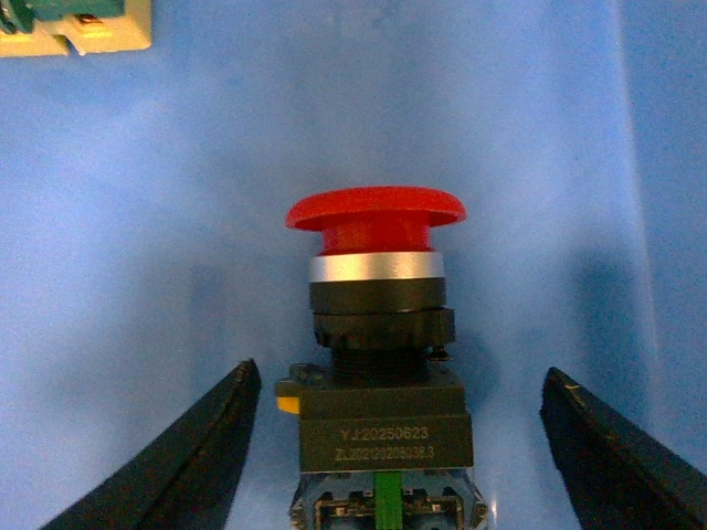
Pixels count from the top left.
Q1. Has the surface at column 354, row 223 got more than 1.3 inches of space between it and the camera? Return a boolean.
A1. true

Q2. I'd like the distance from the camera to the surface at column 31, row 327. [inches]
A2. 4.5 inches

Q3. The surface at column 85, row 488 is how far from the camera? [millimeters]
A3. 111 millimeters

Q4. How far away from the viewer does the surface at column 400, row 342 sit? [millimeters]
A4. 82 millimeters

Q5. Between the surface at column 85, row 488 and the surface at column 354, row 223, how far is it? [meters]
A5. 0.098 meters

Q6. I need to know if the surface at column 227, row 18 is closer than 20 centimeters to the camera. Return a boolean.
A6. true

